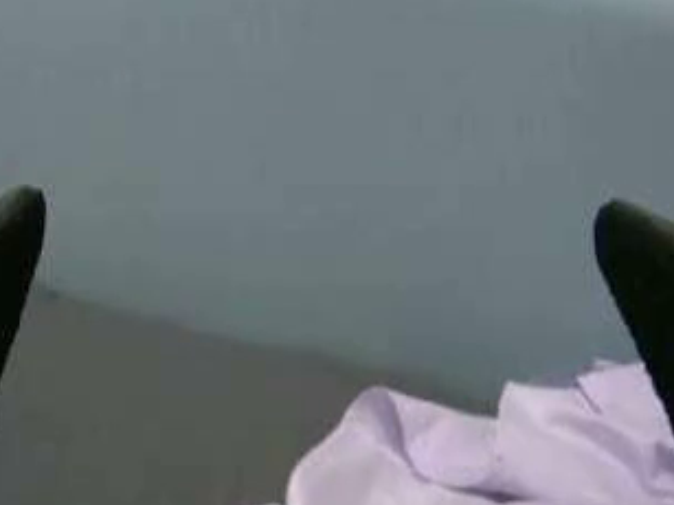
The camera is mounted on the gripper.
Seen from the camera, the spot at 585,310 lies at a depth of 784 mm.
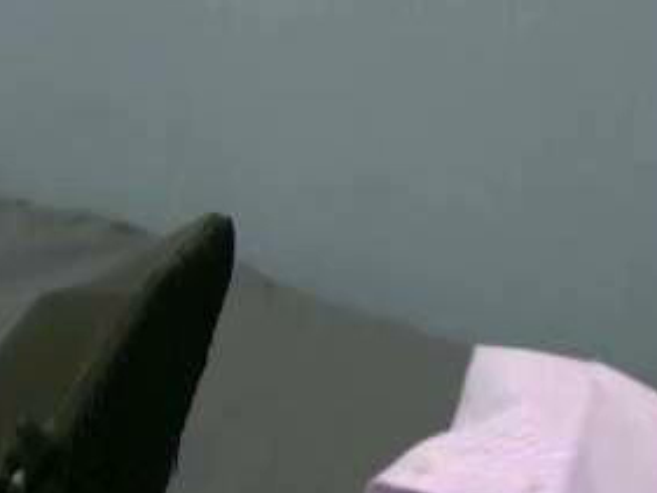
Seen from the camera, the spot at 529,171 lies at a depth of 710 mm.
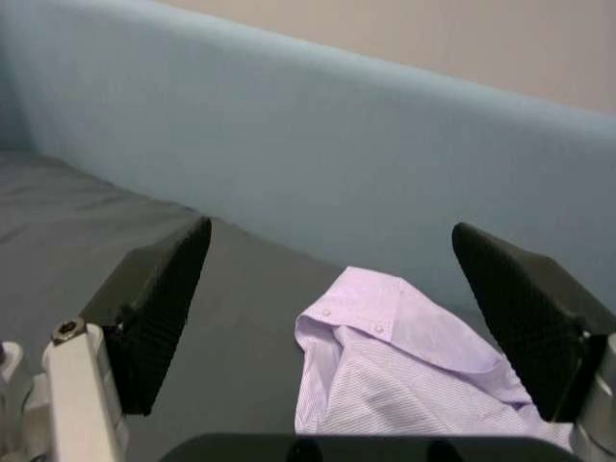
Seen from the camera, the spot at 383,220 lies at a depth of 729 mm.
